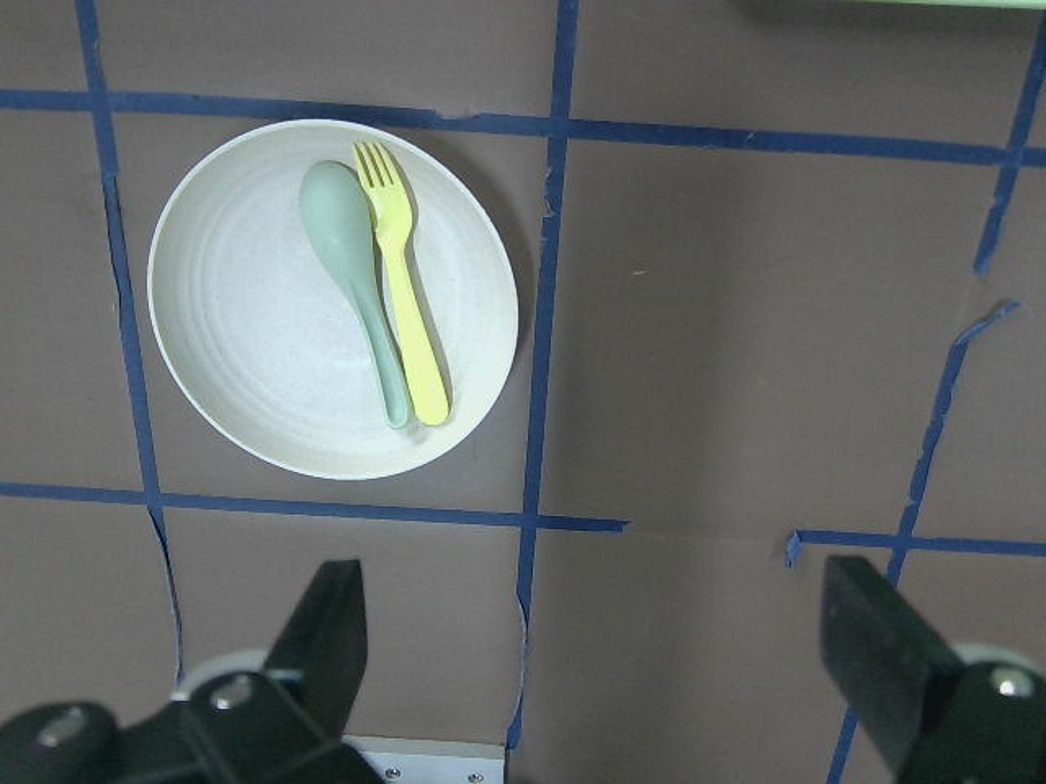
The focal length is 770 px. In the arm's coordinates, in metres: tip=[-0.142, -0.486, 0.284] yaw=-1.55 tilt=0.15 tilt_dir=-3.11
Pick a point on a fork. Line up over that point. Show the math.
Fork: at (379, 175)
Where the gripper would land: (565, 277)
Gap right in the image ~ -0.097 m
Gap up in the image ~ 0.059 m
Image right, in the arm's axes = (cos(yaw), sin(yaw)) = (cos(-1.55), sin(-1.55)) = (0.021, -1.000)
Image up, in the arm's axes = (-sin(yaw), cos(yaw)) = (1.000, 0.021)
Move = gap right * image right + gap up * image up = -0.097 * (0.021, -1.000) + 0.059 * (1.000, 0.021) = (0.057, 0.098) m
New position = tip + move = (-0.142, -0.486) + (0.057, 0.098) = (-0.085, -0.388) m
Length of the move = sqrt(0.057**2 + 0.098**2) = 0.113 m
Lined up before moving (within 0.02 m)? 0.113 >= 0.02, so no
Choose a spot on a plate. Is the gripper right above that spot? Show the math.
Plate: at (259, 335)
Where the gripper would land: (565, 277)
Gap right in the image ~ -0.177 m
Gap up in the image ~ -0.029 m
Image right, in the arm's axes = (cos(yaw), sin(yaw)) = (cos(-1.55), sin(-1.55)) = (0.021, -1.000)
Image up, in the arm's axes = (-sin(yaw), cos(yaw)) = (1.000, 0.021)
Move = gap right * image right + gap up * image up = -0.177 * (0.021, -1.000) + (-0.029) * (1.000, 0.021) = (-0.033, 0.176) m
New position = tip + move = (-0.142, -0.486) + (-0.033, 0.176) = (-0.175, -0.310) m
Length of the move = sqrt((-0.033)**2 + 0.176**2) = 0.179 m
Lined up (within 0.02 m)? 0.179 >= 0.02, so no
